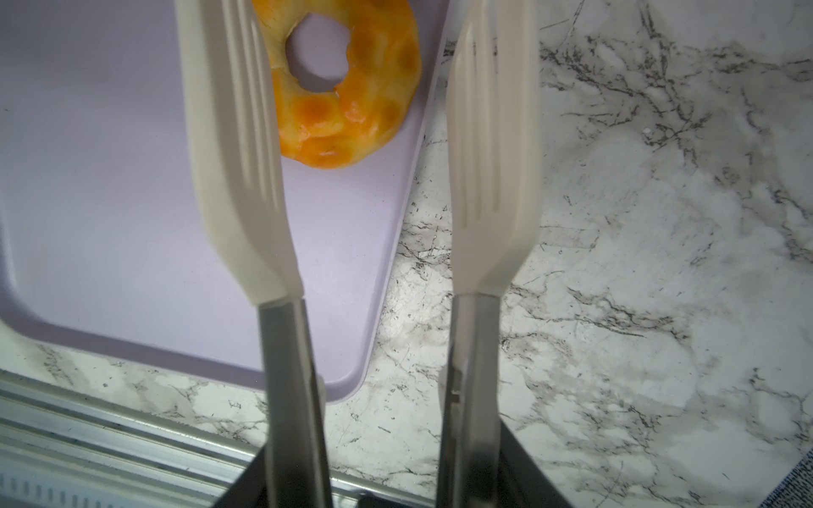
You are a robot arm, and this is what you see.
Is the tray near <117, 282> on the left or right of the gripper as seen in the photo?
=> left
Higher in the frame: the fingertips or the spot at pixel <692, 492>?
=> the fingertips
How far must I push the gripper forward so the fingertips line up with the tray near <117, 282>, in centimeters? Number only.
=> 10.8
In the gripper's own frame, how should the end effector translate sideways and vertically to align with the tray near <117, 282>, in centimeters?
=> left by 19.4, down by 2.6
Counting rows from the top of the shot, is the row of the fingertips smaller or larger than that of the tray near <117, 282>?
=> larger
